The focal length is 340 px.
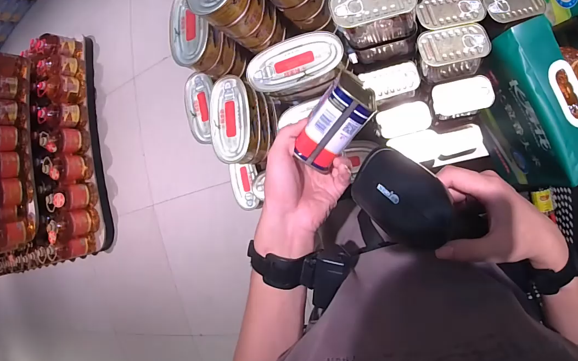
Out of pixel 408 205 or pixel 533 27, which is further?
pixel 533 27

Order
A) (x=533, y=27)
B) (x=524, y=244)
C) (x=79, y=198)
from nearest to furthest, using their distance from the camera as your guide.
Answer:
1. (x=524, y=244)
2. (x=533, y=27)
3. (x=79, y=198)

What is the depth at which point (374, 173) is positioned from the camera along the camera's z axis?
289mm

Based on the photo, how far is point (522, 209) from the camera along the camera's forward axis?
25.3 centimetres

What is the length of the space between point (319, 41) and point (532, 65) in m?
0.304

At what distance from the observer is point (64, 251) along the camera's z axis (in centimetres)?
165.4

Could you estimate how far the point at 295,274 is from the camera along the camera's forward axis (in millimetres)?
343

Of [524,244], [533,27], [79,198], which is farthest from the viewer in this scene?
[79,198]

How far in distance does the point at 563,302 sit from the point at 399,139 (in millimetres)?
399

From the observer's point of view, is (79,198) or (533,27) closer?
(533,27)

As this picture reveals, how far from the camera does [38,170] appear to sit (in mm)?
1622

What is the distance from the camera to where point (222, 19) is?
361 millimetres

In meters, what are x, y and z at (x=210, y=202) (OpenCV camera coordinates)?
(-0.408, 0.112, 1.726)

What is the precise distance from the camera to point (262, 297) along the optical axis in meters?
0.349

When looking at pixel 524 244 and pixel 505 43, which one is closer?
pixel 524 244

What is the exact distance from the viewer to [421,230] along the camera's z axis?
25.4 cm

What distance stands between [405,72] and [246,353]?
1.496ft

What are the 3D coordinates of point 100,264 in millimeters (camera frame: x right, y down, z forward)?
(-1297, 535, 1989)

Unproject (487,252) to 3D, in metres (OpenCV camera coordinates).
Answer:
(0.168, 0.059, 0.246)

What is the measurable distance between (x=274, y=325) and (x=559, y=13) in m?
0.641

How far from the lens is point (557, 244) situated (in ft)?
0.808

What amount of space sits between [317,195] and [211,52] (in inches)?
10.80

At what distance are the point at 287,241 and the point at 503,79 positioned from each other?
15.66 inches
